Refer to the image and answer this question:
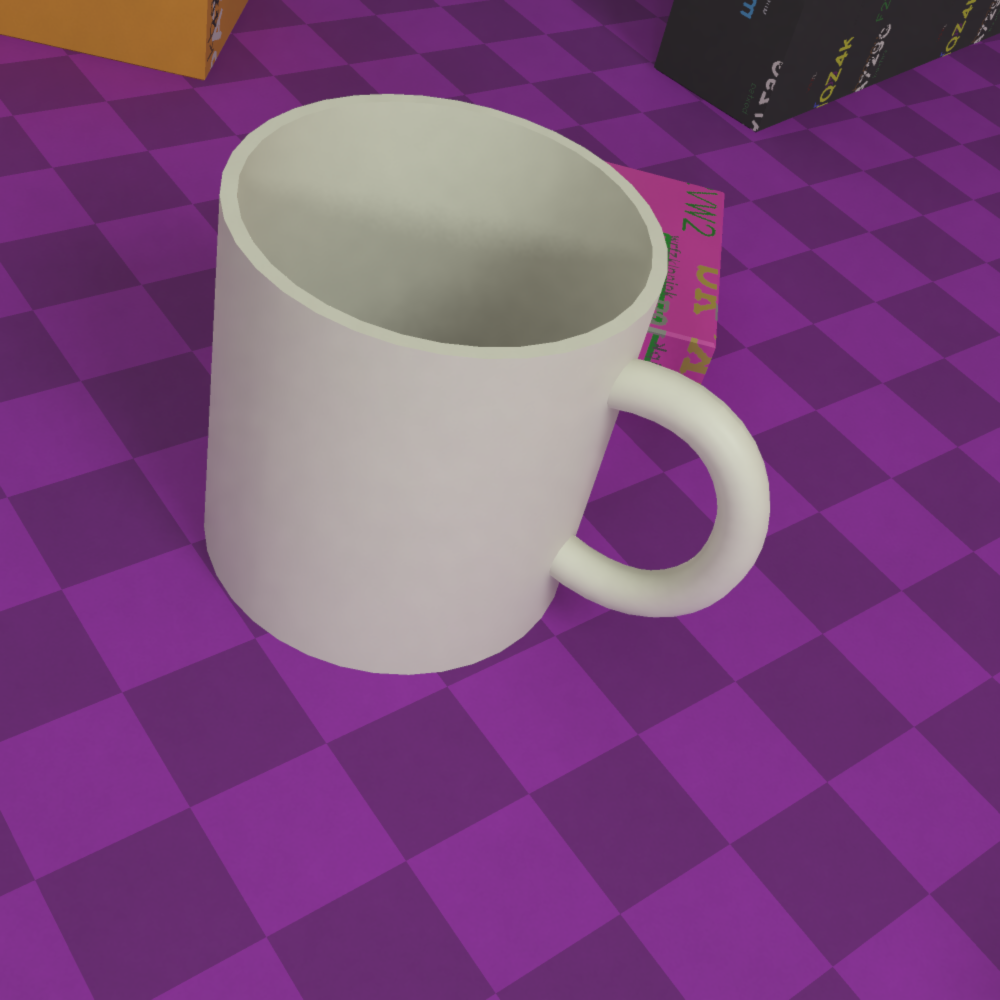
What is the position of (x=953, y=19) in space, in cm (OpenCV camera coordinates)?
(18.9, -20.1, 53.6)

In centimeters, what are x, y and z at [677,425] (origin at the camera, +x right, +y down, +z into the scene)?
(3.2, -1.4, 23.3)

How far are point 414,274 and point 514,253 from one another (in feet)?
0.082

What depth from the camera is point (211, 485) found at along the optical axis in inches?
10.60

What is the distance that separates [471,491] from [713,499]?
112mm

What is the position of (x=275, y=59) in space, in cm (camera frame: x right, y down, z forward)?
(-7.7, -15.1, 44.1)

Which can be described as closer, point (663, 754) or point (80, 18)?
point (663, 754)

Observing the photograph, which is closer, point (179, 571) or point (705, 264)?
point (179, 571)

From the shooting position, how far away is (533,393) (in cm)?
22.0

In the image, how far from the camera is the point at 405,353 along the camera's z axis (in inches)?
8.26

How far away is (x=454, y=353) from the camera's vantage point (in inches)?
8.27

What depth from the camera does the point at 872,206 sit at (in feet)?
1.480

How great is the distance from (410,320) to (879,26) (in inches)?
11.17

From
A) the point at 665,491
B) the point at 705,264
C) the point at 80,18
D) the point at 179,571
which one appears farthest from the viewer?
the point at 80,18

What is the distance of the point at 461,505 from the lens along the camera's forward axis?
0.236m

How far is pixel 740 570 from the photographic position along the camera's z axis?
24.7cm

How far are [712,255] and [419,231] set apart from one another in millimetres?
106

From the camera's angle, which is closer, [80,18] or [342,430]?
[342,430]

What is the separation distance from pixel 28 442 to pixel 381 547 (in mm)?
104

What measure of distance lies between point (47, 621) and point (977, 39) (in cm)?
48.8

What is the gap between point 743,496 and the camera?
0.772 feet

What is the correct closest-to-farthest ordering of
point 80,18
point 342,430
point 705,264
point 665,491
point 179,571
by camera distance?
1. point 342,430
2. point 179,571
3. point 665,491
4. point 705,264
5. point 80,18

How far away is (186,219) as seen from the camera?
0.368 metres
